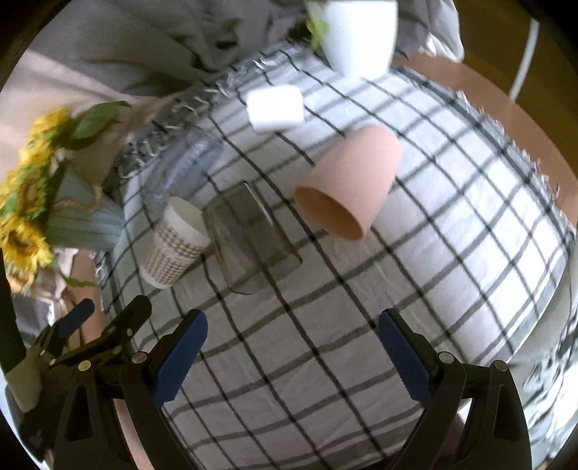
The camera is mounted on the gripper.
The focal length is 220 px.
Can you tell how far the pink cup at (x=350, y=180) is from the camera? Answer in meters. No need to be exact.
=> Around 0.16 meters
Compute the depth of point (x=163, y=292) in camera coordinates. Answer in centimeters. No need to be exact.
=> Around 26 centimeters
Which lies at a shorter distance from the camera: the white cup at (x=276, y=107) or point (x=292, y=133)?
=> The white cup at (x=276, y=107)
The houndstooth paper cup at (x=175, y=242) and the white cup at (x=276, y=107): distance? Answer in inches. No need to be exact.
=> Around 8 inches
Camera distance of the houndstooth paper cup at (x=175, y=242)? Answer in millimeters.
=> Around 204 millimeters
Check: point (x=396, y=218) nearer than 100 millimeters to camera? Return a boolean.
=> False
